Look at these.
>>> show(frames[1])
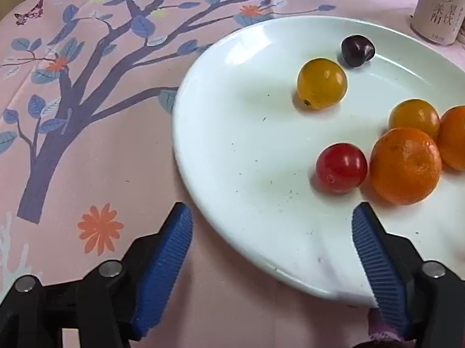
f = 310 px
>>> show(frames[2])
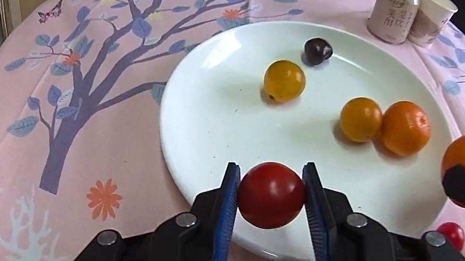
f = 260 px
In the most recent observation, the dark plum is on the right.
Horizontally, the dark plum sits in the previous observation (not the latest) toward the right.
